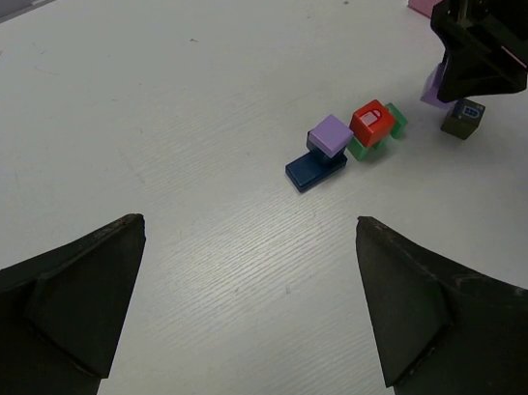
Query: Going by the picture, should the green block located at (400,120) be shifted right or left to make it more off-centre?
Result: Right
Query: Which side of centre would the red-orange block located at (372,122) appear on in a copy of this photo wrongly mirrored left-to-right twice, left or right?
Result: Right
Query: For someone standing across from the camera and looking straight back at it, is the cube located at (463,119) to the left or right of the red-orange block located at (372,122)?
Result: Left
